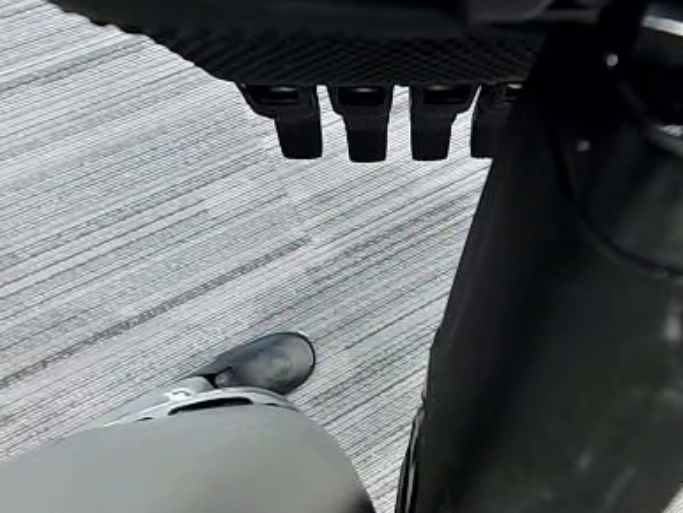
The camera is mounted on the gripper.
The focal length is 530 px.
Along the camera's viewing axis, the point at (331, 179) is 64.5 centimeters out.
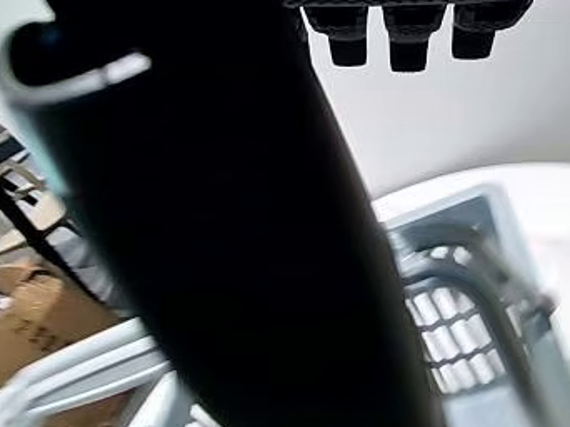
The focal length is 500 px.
Along the camera's viewing axis, the point at (42, 114) is 5.2 centimeters out.
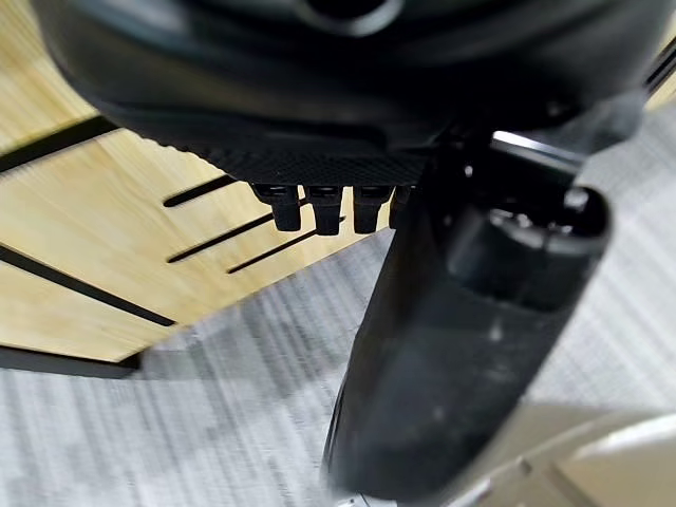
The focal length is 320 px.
Along the camera's viewing axis, the point at (296, 408) is 59.7 centimeters out.
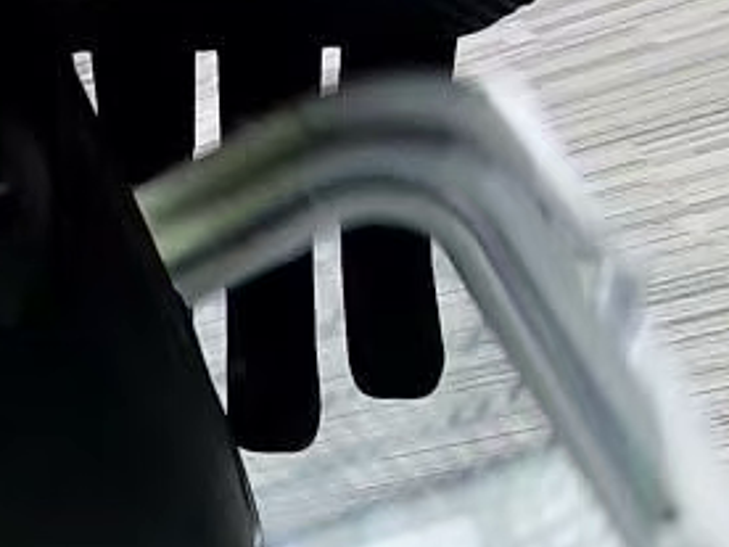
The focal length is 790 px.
Along the camera's viewing axis, the point at (246, 276) is 9.5 centimeters out.
